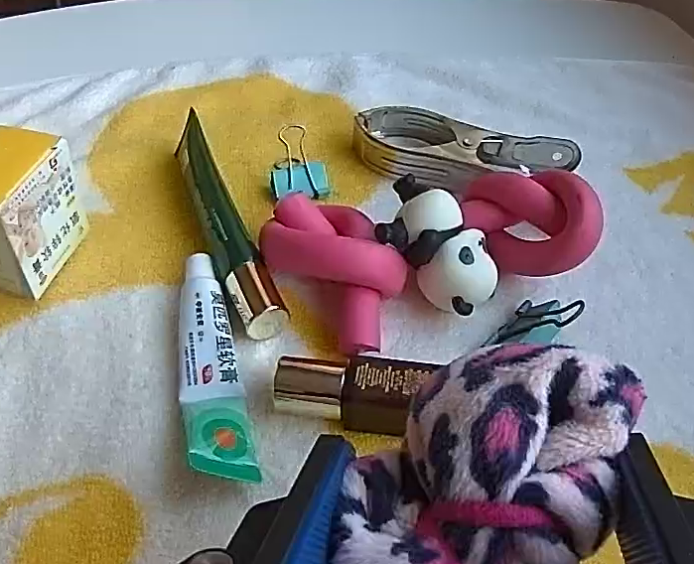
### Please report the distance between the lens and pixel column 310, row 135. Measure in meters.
I'd say 0.313 meters.

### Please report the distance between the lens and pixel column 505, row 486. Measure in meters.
I'd say 0.092 meters.

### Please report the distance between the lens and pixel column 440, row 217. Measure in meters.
I'd say 0.220 meters.

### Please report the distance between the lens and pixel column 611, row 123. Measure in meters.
I'd say 0.341 meters.

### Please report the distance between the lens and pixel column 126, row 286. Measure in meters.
I'd say 0.238 meters.

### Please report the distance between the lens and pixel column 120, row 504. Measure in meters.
I'd say 0.177 meters.

